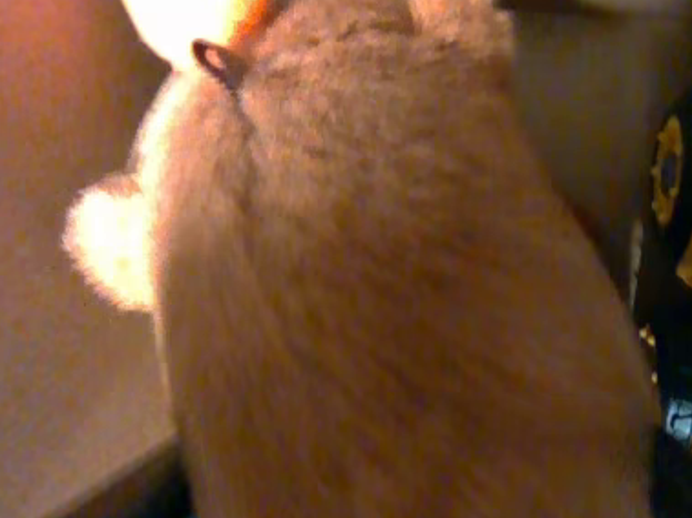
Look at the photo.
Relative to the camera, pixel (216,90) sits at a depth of 8.4 centimetres.
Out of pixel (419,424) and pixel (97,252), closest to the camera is pixel (419,424).
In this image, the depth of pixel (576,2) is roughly 11.4 centimetres.
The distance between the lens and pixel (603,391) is 7.2 centimetres.
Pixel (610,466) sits 7.1 centimetres from the camera.
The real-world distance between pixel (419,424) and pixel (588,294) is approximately 2.8 centimetres.
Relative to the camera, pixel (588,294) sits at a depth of 7.5 centimetres.
